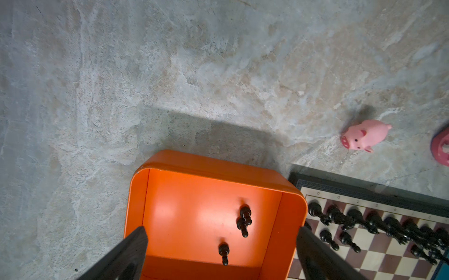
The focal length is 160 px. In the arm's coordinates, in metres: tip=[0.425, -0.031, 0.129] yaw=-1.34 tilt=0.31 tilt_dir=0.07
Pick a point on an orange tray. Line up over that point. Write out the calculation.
Orange tray: at (189, 191)
Where the gripper would land: (215, 168)
Offset right in the image: about -0.035 m
Offset up in the image: about -0.029 m
Image right, in the arm's axes = (cos(yaw), sin(yaw)) = (cos(-1.34), sin(-1.34)) = (0.229, -0.973)
Image up, in the arm's axes = (-sin(yaw), cos(yaw)) = (0.973, 0.229)
Move = offset right * image right + offset up * image up = -0.035 * (0.229, -0.973) + (-0.029) * (0.973, 0.229) = (-0.036, 0.027) m
Goal = tip + move = (0.425, -0.031) + (-0.036, 0.027) = (0.389, -0.004) m
Length of the move = sqrt((-0.036)^2 + 0.027^2) = 0.045 m
Lined up before moving (within 0.02 m)? 0.045 >= 0.02, so no
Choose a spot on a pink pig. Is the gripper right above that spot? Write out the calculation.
Pink pig: at (365, 134)
Where the gripper would land: (215, 168)
Offset right in the image: about 0.182 m
Offset up in the image: about 0.045 m
Image right, in the arm's axes = (cos(yaw), sin(yaw)) = (cos(-1.34), sin(-1.34)) = (0.229, -0.973)
Image up, in the arm's axes = (-sin(yaw), cos(yaw)) = (0.973, 0.229)
Move = offset right * image right + offset up * image up = 0.182 * (0.229, -0.973) + 0.045 * (0.973, 0.229) = (0.085, -0.167) m
Goal = tip + move = (0.425, -0.031) + (0.085, -0.167) = (0.510, -0.198) m
Length of the move = sqrt(0.085^2 + (-0.167)^2) = 0.187 m
Lined up (within 0.02 m)? 0.187 >= 0.02, so no
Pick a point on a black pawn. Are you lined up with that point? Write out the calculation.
Black pawn: at (345, 238)
Where the gripper would land: (215, 168)
Offset right in the image: about 0.184 m
Offset up in the image: about -0.096 m
Image right, in the arm's axes = (cos(yaw), sin(yaw)) = (cos(-1.34), sin(-1.34)) = (0.229, -0.973)
Image up, in the arm's axes = (-sin(yaw), cos(yaw)) = (0.973, 0.229)
Move = offset right * image right + offset up * image up = 0.184 * (0.229, -0.973) + (-0.096) * (0.973, 0.229) = (-0.051, -0.201) m
Goal = tip + move = (0.425, -0.031) + (-0.051, -0.201) = (0.374, -0.232) m
Length of the move = sqrt((-0.051)^2 + (-0.201)^2) = 0.207 m
Lined up (within 0.02 m)? 0.207 >= 0.02, so no
